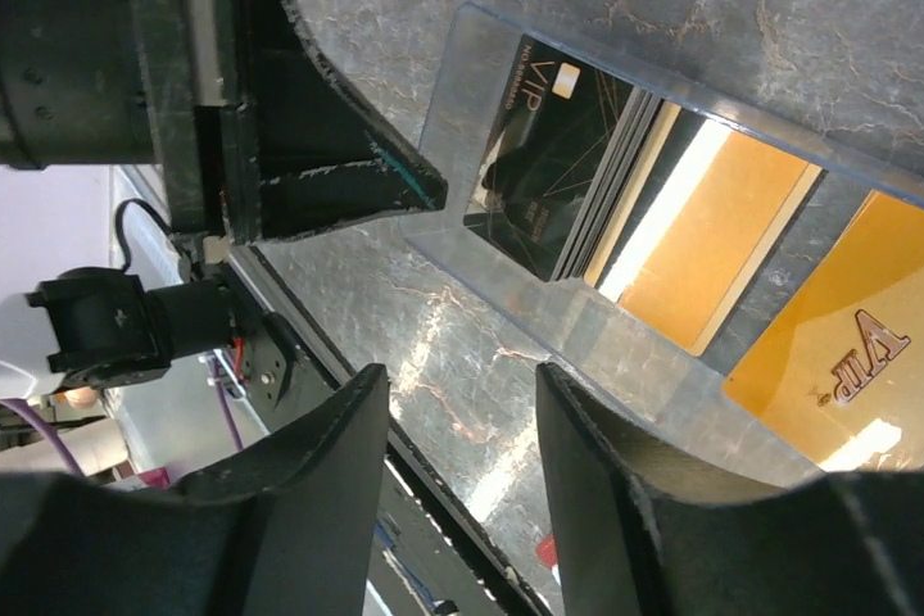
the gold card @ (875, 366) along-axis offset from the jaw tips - 1.6 cm.
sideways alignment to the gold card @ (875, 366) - Right: 13.3 cm.
